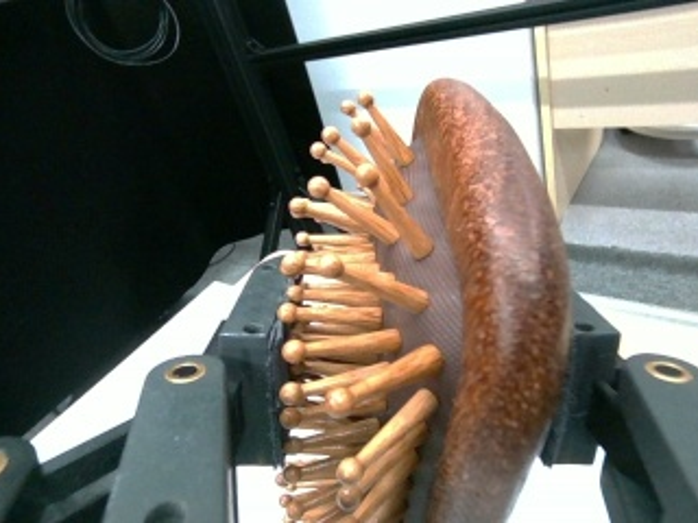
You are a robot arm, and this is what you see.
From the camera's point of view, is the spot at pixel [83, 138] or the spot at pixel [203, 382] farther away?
The spot at pixel [83, 138] is deeper.
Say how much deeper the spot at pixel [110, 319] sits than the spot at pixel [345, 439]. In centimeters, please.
Around 123.1 cm, I think.
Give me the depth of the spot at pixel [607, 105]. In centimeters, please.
It's about 116.5 cm away.
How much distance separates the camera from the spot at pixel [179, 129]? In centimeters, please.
138.0 cm or so.
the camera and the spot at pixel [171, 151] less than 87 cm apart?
nope
